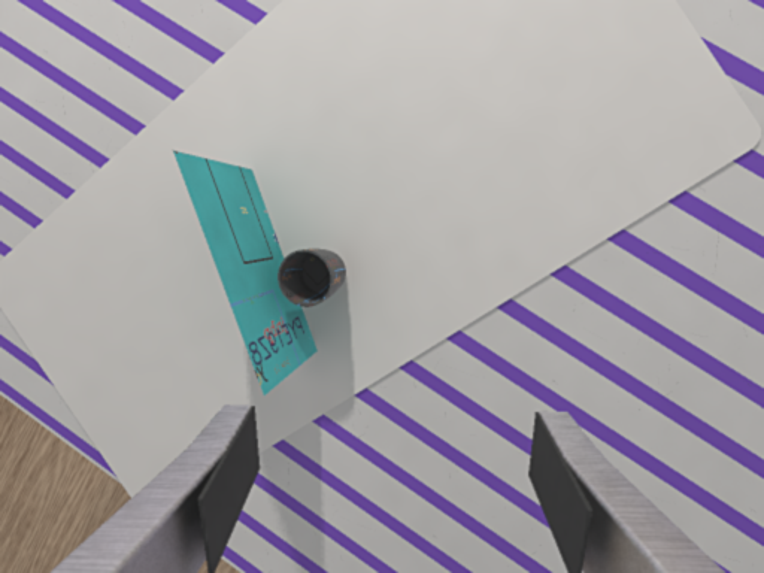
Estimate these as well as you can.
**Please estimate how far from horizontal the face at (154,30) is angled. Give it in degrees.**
0

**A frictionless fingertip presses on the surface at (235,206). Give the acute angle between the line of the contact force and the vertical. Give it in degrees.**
90

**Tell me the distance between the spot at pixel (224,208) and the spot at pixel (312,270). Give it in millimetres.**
83

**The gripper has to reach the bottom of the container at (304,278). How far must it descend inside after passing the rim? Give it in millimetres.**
38

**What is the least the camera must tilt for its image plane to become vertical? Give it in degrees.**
76

